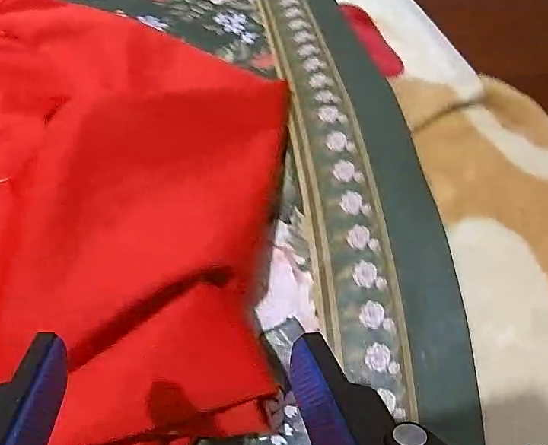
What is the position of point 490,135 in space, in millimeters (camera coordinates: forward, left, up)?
(234, -120, 46)

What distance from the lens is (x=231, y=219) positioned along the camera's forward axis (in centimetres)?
20.9

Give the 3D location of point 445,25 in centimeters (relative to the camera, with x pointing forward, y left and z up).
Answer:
(104.2, -44.7, 47.8)

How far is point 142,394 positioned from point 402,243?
0.128 meters

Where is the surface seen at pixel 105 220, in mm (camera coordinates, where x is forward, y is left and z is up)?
(202, 76, 1)

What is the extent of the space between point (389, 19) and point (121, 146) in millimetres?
267

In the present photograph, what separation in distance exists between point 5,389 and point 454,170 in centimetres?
21.1

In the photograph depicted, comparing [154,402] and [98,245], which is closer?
[154,402]

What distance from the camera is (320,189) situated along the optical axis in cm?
23.2

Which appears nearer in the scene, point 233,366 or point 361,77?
point 233,366

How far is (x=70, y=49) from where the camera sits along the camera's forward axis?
10.97 inches

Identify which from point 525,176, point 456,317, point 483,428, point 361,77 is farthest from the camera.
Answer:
point 361,77

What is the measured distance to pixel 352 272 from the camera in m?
0.206

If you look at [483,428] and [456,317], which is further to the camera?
[456,317]

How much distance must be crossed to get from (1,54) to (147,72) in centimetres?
11.4

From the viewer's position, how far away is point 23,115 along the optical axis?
9.73 inches

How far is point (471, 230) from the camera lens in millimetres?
202

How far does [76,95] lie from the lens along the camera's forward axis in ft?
0.876

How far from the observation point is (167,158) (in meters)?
0.221

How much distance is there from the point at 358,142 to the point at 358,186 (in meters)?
0.026

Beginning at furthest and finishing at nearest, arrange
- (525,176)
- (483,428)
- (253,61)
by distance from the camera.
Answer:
(253,61), (525,176), (483,428)

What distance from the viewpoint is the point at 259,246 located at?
224 mm

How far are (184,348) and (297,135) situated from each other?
13.1 centimetres
